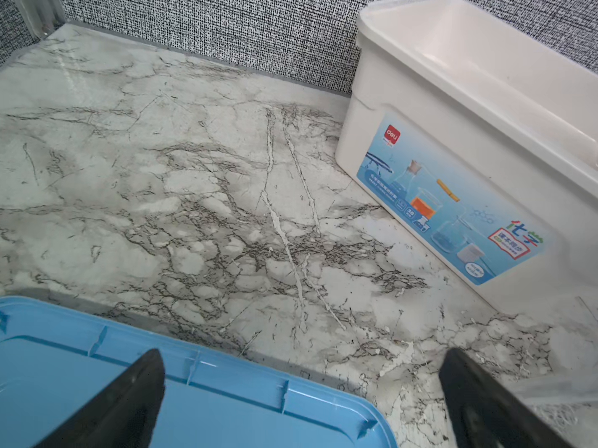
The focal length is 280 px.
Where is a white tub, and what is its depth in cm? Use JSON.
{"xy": [531, 144], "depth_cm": 20.2}
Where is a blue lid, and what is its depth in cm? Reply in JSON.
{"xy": [22, 359], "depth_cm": 19.9}
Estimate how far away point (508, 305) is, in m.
0.300
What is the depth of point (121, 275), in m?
0.250
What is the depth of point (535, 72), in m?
0.350
